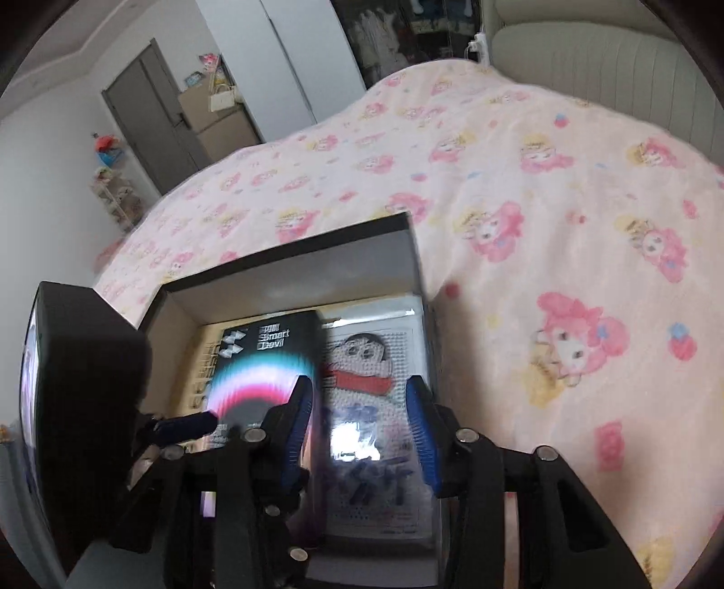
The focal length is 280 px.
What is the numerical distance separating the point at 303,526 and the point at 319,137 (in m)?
0.900

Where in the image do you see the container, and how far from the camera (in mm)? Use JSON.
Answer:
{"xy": [290, 267], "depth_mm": 253}

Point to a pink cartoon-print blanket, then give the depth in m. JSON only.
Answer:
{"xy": [521, 204], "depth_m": 0.263}

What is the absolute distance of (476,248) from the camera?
10.58 inches

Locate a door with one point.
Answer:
[150,123]

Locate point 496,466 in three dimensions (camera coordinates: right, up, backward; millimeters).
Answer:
(39, -44, -63)

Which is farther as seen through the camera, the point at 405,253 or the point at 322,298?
the point at 322,298

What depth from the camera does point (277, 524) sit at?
79 millimetres

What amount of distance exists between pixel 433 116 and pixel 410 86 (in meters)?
0.313

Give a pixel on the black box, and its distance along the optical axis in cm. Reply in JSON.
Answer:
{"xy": [272, 358], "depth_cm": 22.1}

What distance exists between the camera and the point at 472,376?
0.642 feet

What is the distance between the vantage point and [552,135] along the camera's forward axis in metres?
0.283

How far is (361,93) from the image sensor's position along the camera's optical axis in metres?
1.378

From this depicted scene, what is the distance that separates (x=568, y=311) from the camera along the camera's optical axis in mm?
174

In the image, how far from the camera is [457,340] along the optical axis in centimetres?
22.1

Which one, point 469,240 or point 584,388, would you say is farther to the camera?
point 469,240

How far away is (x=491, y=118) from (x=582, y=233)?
31.9 centimetres

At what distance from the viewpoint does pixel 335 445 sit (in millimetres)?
178

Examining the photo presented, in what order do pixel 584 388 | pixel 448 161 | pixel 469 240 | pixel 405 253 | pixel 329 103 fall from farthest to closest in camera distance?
pixel 329 103 > pixel 448 161 > pixel 469 240 > pixel 405 253 > pixel 584 388

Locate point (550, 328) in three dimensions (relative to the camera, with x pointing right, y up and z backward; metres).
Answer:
(0.148, -0.014, -0.178)

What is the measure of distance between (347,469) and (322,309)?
16.1 cm

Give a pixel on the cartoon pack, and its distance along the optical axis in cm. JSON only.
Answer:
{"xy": [362, 385], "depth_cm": 20.0}
